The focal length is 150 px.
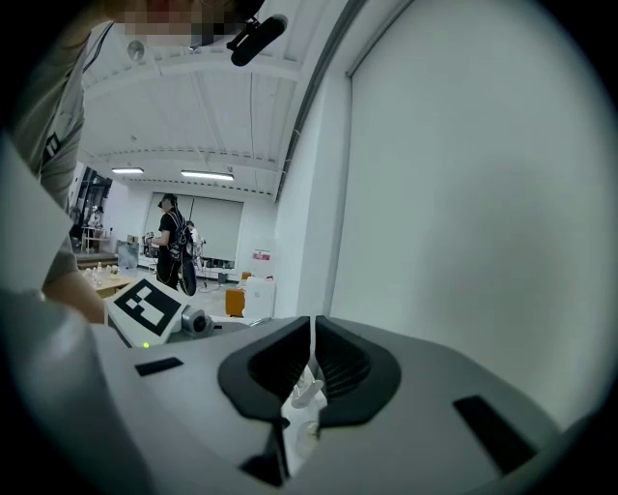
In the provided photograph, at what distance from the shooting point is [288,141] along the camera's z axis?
179.2cm

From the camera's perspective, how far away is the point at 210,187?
13.755ft

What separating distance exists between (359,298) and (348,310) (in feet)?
0.268

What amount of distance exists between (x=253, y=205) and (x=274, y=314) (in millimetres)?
3996

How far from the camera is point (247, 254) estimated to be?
14.837 ft

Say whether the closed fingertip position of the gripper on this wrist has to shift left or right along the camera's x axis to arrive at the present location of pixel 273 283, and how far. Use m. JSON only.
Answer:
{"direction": "left", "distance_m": 0.403}

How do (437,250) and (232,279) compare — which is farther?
(232,279)

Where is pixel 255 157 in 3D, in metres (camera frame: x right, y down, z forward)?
(-1.098, -1.770, 2.532)

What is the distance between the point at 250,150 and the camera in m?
2.316

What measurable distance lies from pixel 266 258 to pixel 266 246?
5.39 inches

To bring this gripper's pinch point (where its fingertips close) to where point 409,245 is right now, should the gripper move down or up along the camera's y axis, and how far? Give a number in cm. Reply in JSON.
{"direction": "up", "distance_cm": 5.6}

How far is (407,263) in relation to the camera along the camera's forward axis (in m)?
0.300

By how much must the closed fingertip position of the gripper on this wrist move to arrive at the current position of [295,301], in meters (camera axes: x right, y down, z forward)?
(-0.057, 0.181, 0.495)

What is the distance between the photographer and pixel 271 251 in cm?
156.2

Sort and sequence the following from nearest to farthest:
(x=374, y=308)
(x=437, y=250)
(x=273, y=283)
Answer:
1. (x=437, y=250)
2. (x=374, y=308)
3. (x=273, y=283)

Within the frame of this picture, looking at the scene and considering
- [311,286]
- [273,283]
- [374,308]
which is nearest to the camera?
[374,308]

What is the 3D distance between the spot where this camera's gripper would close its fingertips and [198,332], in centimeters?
12.2

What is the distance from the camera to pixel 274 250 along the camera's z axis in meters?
1.571

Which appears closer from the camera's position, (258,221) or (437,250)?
(437,250)

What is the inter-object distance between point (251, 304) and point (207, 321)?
5.062ft

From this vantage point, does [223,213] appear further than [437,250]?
Yes

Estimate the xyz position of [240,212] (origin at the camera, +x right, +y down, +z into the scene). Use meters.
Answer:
(-2.324, -1.140, 4.521)

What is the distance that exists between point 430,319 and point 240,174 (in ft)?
13.818

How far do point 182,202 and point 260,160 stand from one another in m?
3.744

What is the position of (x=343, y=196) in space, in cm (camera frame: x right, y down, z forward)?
(14.9, -22.9, 64.4)

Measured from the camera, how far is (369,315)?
1.260 ft

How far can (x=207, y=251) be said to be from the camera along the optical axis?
4288 millimetres
